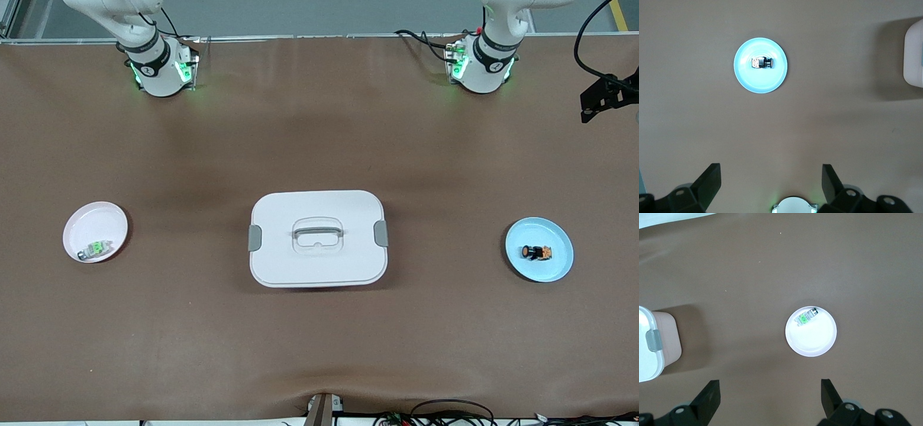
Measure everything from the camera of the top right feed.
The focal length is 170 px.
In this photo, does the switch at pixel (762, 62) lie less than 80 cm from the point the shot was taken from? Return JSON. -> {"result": true}
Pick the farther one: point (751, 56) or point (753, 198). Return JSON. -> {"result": "point (753, 198)"}
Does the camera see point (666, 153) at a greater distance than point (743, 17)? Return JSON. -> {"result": true}
